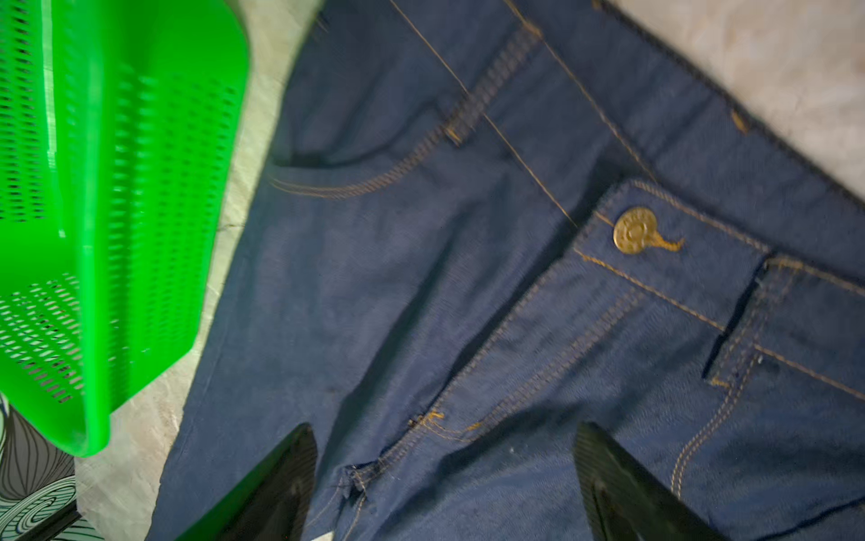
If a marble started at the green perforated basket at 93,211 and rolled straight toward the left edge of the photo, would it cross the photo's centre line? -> No
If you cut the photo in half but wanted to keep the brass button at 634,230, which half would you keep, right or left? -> Right
